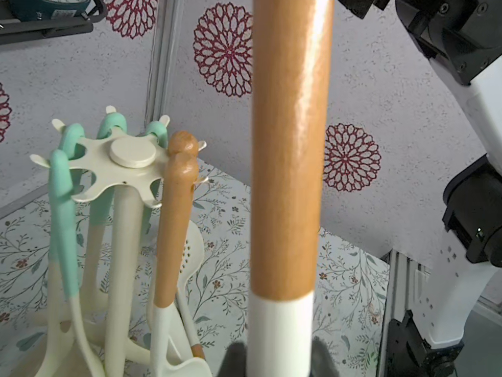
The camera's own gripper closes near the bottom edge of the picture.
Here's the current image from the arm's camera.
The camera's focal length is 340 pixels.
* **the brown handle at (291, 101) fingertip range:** 7.1 cm.
